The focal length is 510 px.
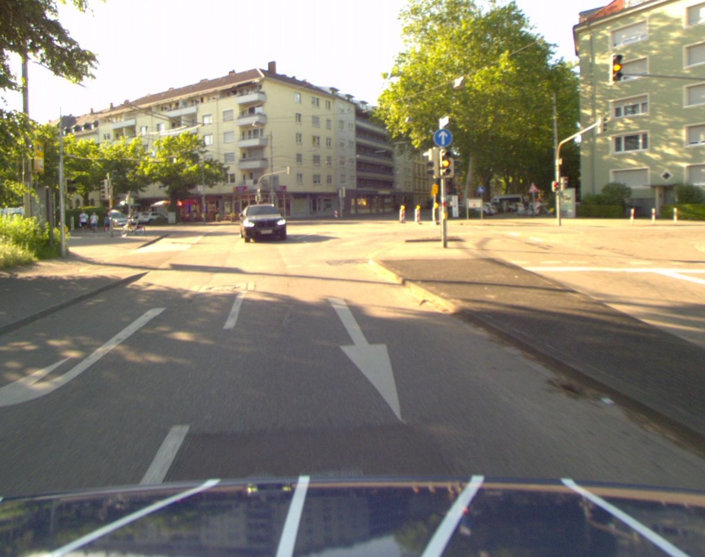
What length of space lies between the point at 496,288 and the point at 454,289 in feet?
1.89

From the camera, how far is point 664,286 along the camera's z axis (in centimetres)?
846

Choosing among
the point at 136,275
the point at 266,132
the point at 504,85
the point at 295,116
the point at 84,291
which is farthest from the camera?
the point at 295,116

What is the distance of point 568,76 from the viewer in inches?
2369

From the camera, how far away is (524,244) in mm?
14518

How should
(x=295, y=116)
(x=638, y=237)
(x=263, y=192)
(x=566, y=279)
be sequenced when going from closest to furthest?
(x=566, y=279) → (x=638, y=237) → (x=263, y=192) → (x=295, y=116)

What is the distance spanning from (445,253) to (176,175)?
49466 mm

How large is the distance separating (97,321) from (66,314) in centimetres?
120

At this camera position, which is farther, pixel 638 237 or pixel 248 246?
pixel 248 246

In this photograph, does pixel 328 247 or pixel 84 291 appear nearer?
pixel 84 291

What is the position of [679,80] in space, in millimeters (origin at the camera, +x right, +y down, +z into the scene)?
(24000, -14854, 39137)

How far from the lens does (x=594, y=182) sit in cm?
4575

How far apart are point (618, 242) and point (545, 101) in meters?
41.8

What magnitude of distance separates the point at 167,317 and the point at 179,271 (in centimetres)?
662

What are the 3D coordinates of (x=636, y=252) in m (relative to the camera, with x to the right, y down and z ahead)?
(6.64, -0.70, 12.91)

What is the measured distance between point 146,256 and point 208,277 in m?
7.49

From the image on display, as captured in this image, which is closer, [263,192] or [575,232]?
[575,232]

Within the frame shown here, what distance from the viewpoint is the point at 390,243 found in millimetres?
15599

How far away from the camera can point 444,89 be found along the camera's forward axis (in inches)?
1787

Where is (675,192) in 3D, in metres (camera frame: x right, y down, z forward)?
(22.03, -6.14, 37.40)

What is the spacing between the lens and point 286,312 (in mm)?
8209

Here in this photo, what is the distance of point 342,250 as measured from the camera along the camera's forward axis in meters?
13.8

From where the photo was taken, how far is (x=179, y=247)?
22.4m
